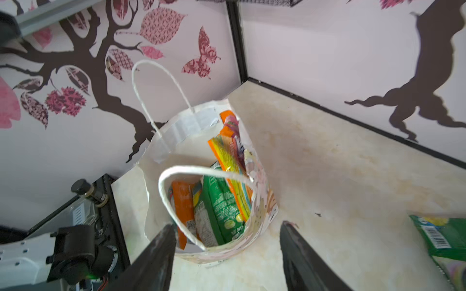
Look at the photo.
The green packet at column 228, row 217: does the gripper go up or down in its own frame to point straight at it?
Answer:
Down
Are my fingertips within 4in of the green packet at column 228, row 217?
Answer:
Nope
